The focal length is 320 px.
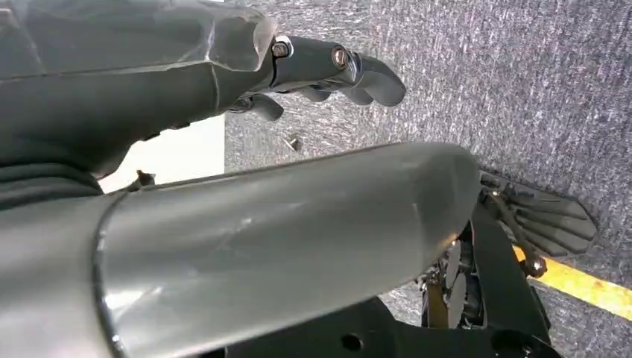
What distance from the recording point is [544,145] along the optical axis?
45.0cm

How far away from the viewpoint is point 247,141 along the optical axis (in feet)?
3.13

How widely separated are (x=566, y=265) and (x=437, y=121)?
0.952 feet

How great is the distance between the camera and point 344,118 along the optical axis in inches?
27.11

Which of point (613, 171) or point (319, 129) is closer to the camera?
point (613, 171)

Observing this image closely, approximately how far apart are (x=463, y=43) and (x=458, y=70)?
0.04 meters

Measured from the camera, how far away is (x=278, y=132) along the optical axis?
33.43 inches

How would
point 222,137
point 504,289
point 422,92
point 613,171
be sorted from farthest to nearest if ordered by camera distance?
1. point 222,137
2. point 422,92
3. point 613,171
4. point 504,289

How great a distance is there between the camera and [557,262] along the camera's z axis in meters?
0.47

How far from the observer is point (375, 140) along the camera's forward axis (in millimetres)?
646

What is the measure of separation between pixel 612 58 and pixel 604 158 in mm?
123

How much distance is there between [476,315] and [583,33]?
38.8 cm

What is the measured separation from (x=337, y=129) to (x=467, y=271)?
46.9 centimetres

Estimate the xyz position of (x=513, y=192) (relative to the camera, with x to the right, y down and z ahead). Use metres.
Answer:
(0.288, 0.017, 0.475)

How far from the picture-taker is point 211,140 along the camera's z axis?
103.2 centimetres

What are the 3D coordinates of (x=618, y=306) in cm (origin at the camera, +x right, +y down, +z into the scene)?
(40.3, 17.1, 42.9)

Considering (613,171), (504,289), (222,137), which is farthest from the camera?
(222,137)

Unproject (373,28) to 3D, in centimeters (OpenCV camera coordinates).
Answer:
(9.8, -28.5, 59.6)

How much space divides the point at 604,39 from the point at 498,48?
117 millimetres

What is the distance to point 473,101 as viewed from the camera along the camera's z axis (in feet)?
1.65

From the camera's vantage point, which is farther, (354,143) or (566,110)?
(354,143)

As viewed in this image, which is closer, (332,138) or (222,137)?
(332,138)

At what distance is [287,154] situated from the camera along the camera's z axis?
84.2 cm
